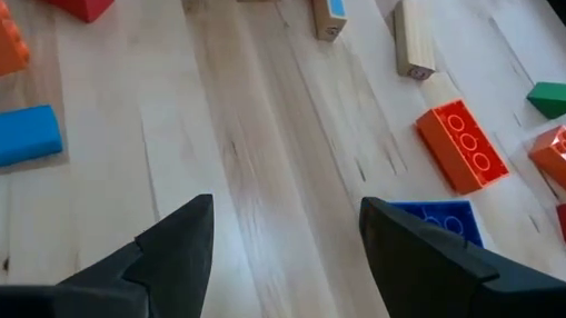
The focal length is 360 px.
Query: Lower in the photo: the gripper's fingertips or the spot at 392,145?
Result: The gripper's fingertips.
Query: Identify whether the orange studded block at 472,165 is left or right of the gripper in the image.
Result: Right.
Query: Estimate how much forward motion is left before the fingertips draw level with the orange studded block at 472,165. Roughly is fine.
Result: 5 inches.
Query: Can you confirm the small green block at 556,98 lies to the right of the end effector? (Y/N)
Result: Y.
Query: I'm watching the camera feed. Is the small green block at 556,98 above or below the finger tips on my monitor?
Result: Above.
